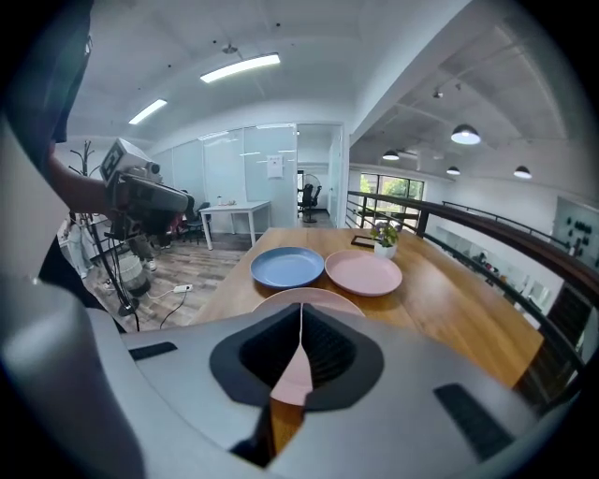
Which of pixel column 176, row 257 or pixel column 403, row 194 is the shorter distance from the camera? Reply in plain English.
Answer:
Comparing pixel column 176, row 257 and pixel column 403, row 194, the smaller distance from the camera belongs to pixel column 176, row 257.
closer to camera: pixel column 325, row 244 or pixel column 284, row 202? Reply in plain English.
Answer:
Between pixel column 325, row 244 and pixel column 284, row 202, the one more in the foreground is pixel column 325, row 244.
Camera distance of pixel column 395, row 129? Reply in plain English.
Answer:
Pixel column 395, row 129 appears at a camera distance of 339 centimetres.
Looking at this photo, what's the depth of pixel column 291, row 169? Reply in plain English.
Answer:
In camera coordinates, pixel column 291, row 169 has a depth of 268 centimetres.
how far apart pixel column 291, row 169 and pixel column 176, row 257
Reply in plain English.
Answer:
In the real scene, pixel column 291, row 169 and pixel column 176, row 257 are separated by 270 centimetres, point to point.
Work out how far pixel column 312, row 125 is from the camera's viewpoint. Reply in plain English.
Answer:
The photo places pixel column 312, row 125 at a depth of 258 centimetres.
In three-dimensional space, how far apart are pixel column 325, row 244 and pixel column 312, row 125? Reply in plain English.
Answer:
The Euclidean distance from pixel column 325, row 244 to pixel column 312, row 125 measures 304 centimetres.
